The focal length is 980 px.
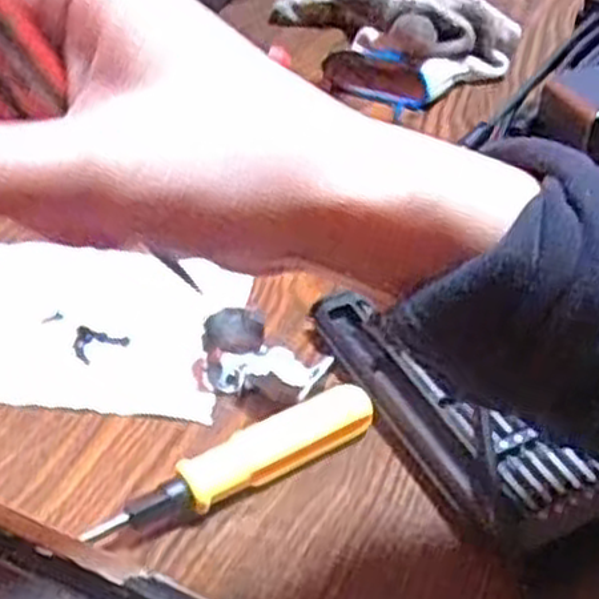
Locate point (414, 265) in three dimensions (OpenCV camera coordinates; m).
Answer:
(0.028, -0.008, 0.236)

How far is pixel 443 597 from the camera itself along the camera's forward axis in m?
0.342

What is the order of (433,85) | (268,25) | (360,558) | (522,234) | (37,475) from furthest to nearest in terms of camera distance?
1. (268,25)
2. (433,85)
3. (37,475)
4. (360,558)
5. (522,234)

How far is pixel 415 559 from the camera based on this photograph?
0.351m

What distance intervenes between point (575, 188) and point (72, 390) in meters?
0.259

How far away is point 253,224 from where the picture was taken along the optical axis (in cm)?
21.3

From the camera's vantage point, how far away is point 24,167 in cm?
18.9

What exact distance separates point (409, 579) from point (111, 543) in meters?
0.109

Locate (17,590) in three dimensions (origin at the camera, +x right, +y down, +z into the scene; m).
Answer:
(-0.069, 0.072, 0.247)

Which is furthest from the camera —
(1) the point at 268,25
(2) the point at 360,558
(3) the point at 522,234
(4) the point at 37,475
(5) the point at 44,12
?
(1) the point at 268,25

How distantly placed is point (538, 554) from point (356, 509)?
70 mm

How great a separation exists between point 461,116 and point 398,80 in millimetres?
45

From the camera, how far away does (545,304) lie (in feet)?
0.778

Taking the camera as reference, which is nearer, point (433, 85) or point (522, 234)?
point (522, 234)

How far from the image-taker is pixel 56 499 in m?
0.379

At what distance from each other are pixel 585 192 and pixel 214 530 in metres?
0.196

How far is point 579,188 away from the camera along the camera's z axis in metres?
0.242

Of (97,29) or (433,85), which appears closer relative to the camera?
(97,29)

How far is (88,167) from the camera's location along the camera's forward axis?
0.190 meters

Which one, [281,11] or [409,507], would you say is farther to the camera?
[281,11]

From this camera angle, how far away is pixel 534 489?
1.176 ft

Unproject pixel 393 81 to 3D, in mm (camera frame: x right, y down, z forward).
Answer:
(58, -134, 604)

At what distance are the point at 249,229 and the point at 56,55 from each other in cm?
5.3
